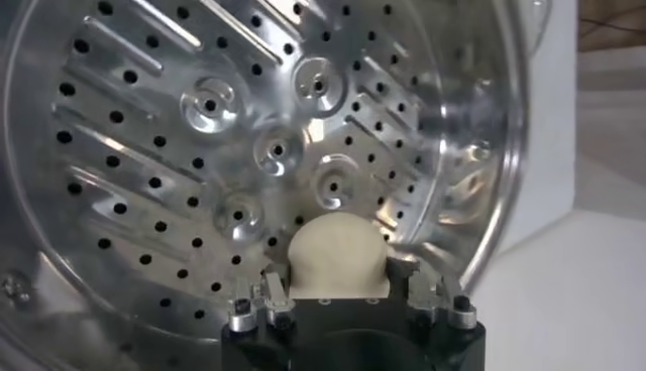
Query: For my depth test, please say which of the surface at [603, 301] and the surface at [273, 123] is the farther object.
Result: the surface at [603, 301]
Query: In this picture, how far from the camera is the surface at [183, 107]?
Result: 19.0 centimetres
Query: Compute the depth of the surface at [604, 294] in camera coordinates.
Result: 46.1 centimetres
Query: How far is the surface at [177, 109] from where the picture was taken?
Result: 18.8 centimetres
